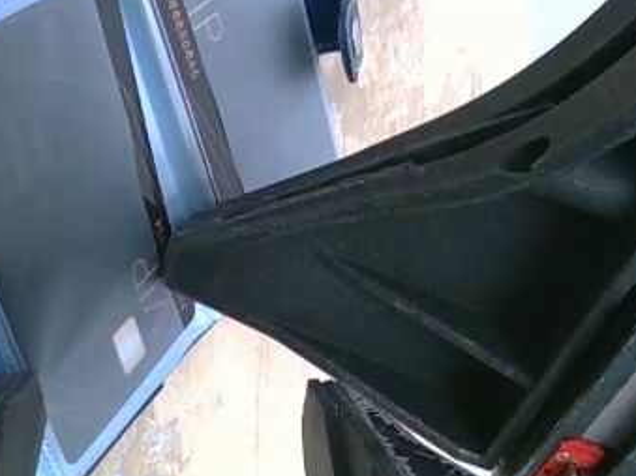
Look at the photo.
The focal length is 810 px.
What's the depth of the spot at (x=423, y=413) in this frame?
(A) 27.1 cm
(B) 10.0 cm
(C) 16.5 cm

C

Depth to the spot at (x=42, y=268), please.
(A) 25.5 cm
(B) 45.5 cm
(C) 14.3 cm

C

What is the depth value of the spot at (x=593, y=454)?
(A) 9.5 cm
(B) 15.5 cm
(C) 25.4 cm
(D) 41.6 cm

B

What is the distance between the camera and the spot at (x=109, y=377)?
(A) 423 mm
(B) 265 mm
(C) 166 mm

C

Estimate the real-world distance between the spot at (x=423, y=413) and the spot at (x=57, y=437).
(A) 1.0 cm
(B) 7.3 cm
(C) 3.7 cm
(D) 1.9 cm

B

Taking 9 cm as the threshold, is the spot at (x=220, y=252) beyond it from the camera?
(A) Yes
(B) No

A

